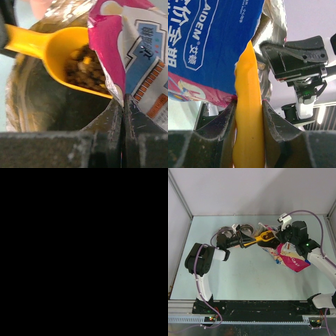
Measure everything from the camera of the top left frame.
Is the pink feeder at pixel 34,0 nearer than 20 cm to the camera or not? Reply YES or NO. NO.
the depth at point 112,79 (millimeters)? I'd estimate 128 mm.
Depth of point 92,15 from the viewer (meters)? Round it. Depth: 0.13 m.
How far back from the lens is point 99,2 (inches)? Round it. Roughly 6 in from the viewpoint.
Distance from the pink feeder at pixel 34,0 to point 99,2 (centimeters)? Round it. Looks like 30 cm.
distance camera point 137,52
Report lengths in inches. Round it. It's about 6 in away.
